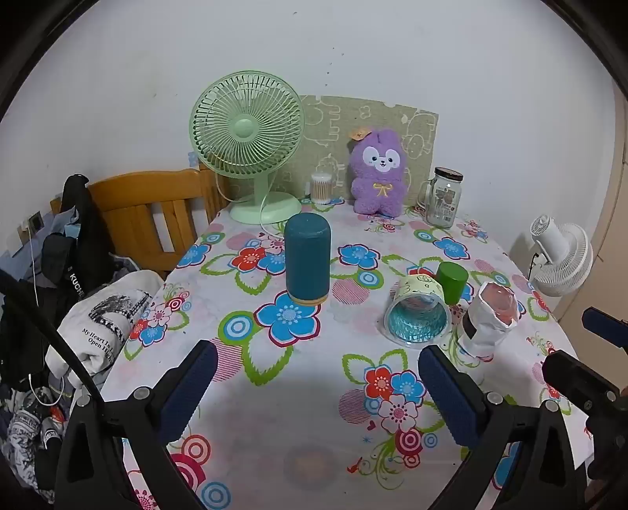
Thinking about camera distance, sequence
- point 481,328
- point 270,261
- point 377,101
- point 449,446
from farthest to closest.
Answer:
point 377,101, point 270,261, point 481,328, point 449,446

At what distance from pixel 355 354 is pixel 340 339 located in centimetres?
2.6

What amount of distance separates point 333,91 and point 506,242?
0.778 meters

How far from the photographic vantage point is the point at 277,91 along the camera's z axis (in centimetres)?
32.8

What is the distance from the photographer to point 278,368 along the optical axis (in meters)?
0.240

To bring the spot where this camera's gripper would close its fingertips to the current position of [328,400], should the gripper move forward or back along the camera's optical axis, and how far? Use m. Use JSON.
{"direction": "forward", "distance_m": 0.082}

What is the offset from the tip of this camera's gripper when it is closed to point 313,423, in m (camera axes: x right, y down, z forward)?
(-0.003, 0.102, 0.062)

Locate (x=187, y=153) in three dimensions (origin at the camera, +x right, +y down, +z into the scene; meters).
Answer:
(-0.366, -0.339, 0.550)

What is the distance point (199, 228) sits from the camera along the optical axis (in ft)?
2.263

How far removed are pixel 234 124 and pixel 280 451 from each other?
45.7 centimetres

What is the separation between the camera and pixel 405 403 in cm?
20.6

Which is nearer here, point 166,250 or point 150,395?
point 150,395

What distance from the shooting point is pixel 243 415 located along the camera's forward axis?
0.637ft

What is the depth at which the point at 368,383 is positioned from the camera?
0.744 feet

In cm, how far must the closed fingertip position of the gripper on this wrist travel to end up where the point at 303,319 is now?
16.8

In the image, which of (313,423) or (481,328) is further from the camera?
(481,328)

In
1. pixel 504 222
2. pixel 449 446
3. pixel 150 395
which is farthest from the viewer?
pixel 504 222

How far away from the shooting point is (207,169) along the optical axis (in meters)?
0.546

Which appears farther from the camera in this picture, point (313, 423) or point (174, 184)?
point (174, 184)

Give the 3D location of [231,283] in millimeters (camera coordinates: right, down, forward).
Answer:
(-127, 14, 348)

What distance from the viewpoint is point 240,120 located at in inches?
13.20

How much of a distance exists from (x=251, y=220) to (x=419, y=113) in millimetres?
508

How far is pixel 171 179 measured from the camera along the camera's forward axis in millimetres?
560

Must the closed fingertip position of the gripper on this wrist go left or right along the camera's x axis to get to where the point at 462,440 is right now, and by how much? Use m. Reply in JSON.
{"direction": "right", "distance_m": 0.051}

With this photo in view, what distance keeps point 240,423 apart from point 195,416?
0.156 feet

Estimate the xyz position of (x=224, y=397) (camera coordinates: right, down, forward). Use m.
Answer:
(-0.092, 0.124, 0.207)

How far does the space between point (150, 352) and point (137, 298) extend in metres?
0.304
